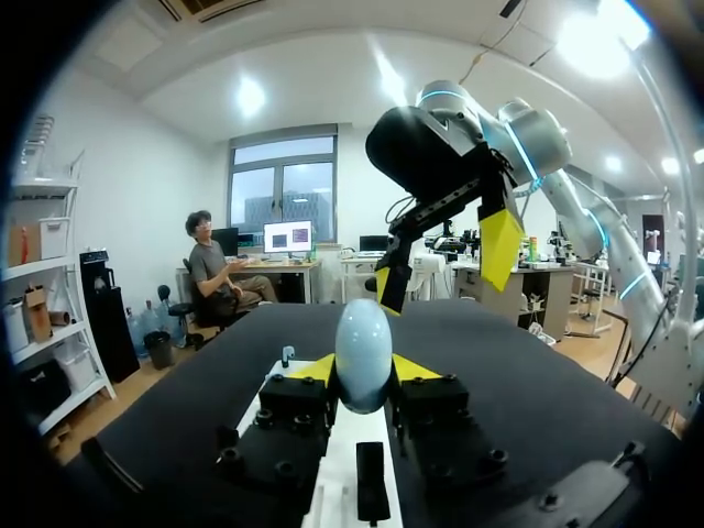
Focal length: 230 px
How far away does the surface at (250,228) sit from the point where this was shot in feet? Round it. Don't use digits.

ten feet

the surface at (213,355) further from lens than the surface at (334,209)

no

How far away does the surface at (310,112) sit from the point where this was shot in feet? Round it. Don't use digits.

seven feet

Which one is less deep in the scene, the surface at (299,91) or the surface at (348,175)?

the surface at (299,91)

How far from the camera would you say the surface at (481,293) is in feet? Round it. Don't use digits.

five feet

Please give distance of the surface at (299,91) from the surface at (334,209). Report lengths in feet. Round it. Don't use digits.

five feet

